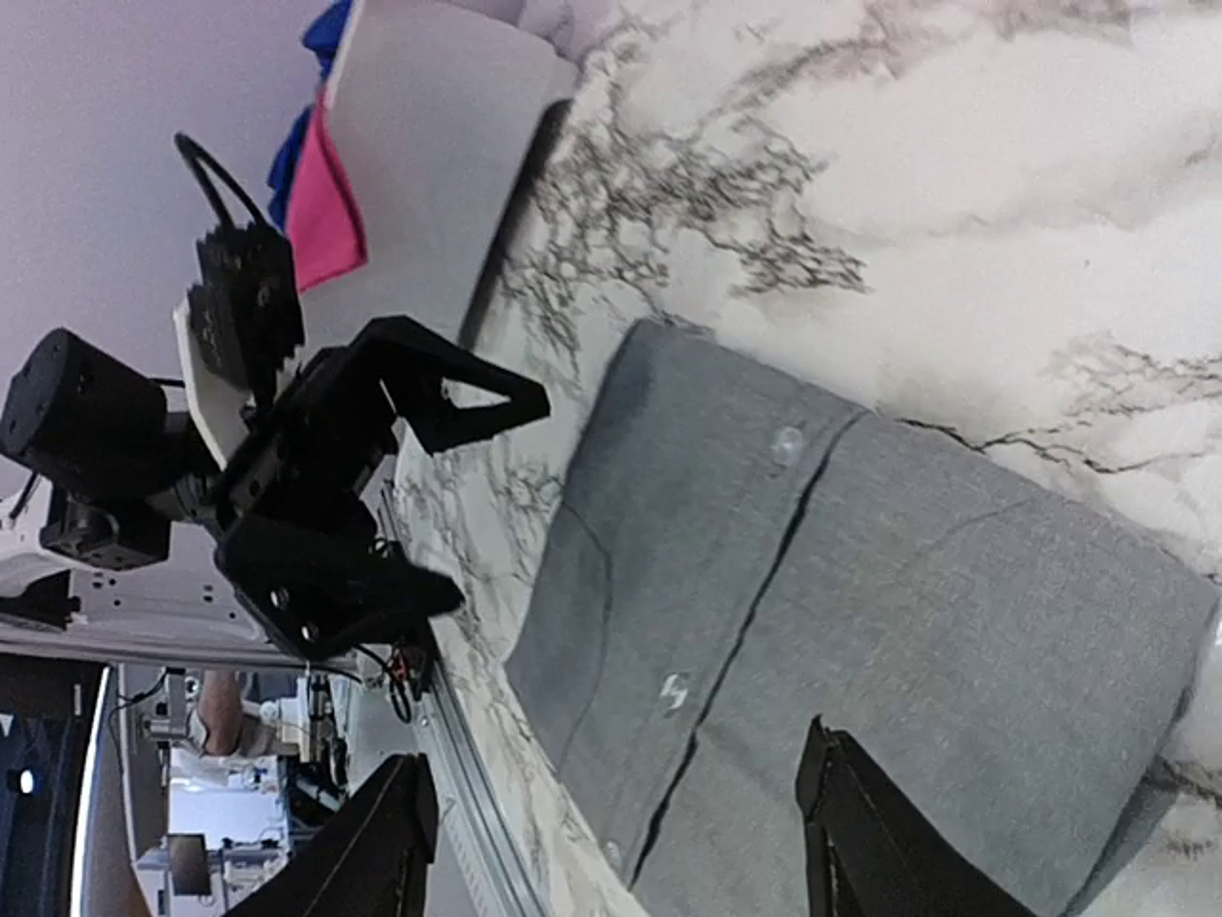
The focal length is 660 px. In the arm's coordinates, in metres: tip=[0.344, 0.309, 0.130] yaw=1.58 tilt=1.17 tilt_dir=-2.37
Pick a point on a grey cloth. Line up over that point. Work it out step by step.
Grey cloth: at (774, 554)
Going straight down, the gripper lands at: (930, 712)
Gap right in the image ~ -0.046 m
Gap up in the image ~ 0.046 m
Image right, in the arm's axes = (cos(yaw), sin(yaw)) = (cos(1.58), sin(1.58)) = (-0.009, 1.000)
Image up, in the arm's axes = (-sin(yaw), cos(yaw)) = (-1.000, -0.009)
Move = gap right * image right + gap up * image up = -0.046 * (-0.009, 1.000) + 0.046 * (-1.000, -0.009) = (-0.046, -0.046) m
Target = tip + move = (0.344, 0.309) + (-0.046, -0.046) = (0.298, 0.263) m
Distance to move = sqrt((-0.046)**2 + (-0.046)**2) = 0.065 m
Lined up before the move (within 0.02 m)? 0.065 >= 0.02, so no
